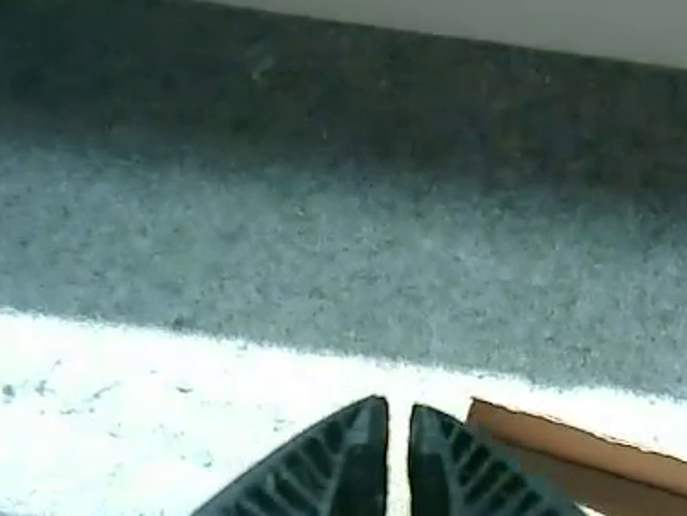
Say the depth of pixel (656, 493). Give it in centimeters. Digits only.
33.7

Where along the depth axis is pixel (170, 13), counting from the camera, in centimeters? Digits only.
45.5

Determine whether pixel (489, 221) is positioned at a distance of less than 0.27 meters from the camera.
No.

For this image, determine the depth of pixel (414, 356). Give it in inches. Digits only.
14.6

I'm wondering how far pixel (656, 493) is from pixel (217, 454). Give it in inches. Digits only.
7.4

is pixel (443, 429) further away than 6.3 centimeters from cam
Yes.

